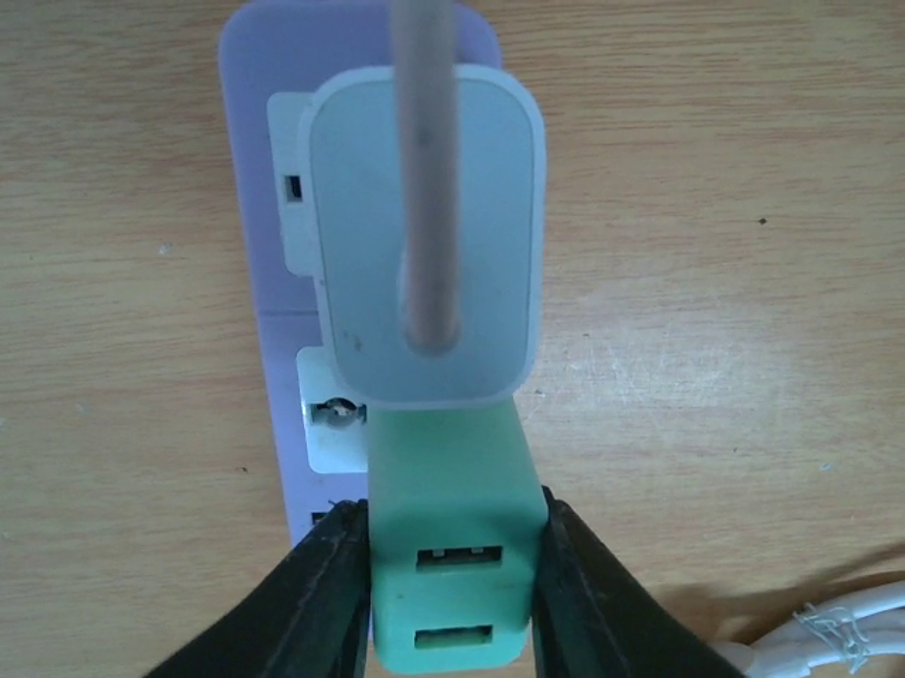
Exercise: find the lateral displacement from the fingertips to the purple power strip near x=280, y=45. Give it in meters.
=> Close to 0.029 meters left.
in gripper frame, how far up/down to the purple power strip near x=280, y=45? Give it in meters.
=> Go 0.075 meters up.
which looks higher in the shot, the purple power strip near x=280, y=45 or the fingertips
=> The purple power strip near x=280, y=45 is higher in the shot.
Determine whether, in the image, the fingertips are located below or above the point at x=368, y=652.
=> The fingertips appear above the point at x=368, y=652 in the image.
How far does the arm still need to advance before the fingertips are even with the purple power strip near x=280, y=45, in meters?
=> I'd say 0.032 meters.
